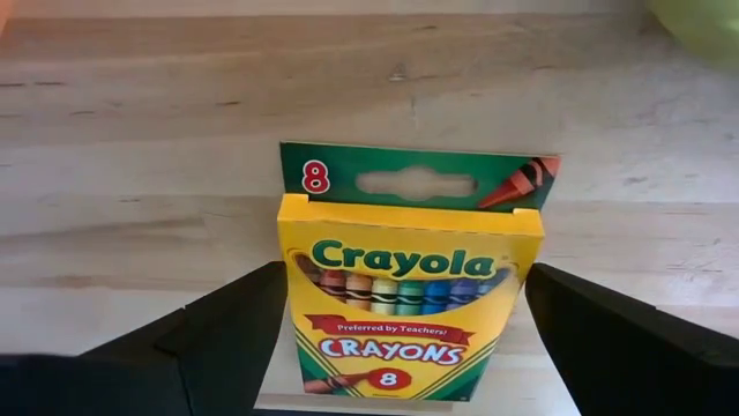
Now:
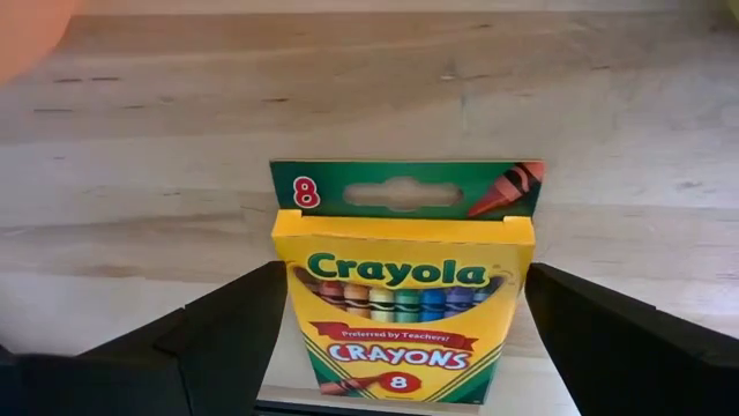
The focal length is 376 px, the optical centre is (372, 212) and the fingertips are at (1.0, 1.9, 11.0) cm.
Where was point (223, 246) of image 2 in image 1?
[185, 253]
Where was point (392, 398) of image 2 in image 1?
[378, 395]
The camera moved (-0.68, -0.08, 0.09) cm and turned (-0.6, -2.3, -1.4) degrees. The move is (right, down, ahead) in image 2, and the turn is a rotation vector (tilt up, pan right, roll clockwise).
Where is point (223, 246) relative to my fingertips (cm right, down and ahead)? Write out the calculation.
In image 1: (185, 253)
Lens distortion: small
Corrected for the turn = (185, 253) rotated by (0.6, 2.3, 1.4) degrees = (203, 244)
Disparity in x = 203 - 223 = -20 px
Pixels from centre = 203 - 372 = -169 px
Depth = (focal length * move right - pixels from centre * move ahead) / disparity = (376 * (-0.68) - (-169) * 0.09) / (-20) = (-255.68 - (-15.21)) / (-20) = -240.47 / (-20) = 12.0 cm
Right of the camera = (x - centre x) * depth / focal length = (223 - 372) * 12.0 / 376 = -4.8 cm
Down from the camera = (y - centre y) * depth / focal length = (246 - 212) * 12.0 / 376 = 1.1 cm
From the fingertips = (right, down, depth) - fingertips = (-4.8, 1.1, 12.0) - (1.0, 1.9, 11.0) = (-5.8, -0.8, 1.0) cm
Between the fingers? no
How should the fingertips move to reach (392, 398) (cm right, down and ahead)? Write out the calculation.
In image 1: (378, 395)
Lens distortion: small
Corrected for the turn = (378, 395) rotated by (0.6, 2.3, 1.4) degrees = (389, 391)
Disparity in y = 391 - 398 = -7 px, too small to triangulate
Depth by eye: about 14.3 cm
Right of the camera = (x - centre x) * depth / focal length = (392 - 372) * 14.3 / 376 = 0.8 cm
Down from the camera = (y - centre y) * depth / focal length = (398 - 212) * 14.3 / 376 = 7.1 cm
From the fingertips = (right, down, depth) - fingertips = (0.8, 7.1, 14.3) - (1.0, 1.9, 11.0) = (-0.2, 5.2, 3.3) cm
Between the fingers? no
